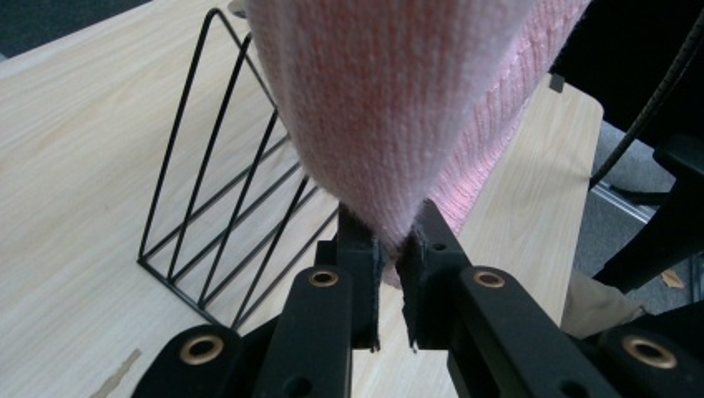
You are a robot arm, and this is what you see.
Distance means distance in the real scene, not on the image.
[request] Compute the norm of the vector from pixel (x=44, y=271) to pixel (x=427, y=292).
[reply] Roughly 0.316 m
[request] Is pixel (x=42, y=291) out past 0.19 m from the camera? Yes or no?
[reply] Yes
[request] Is pixel (x=427, y=292) more than 0.1 m from where the picture was taken? Yes or no?
[reply] No
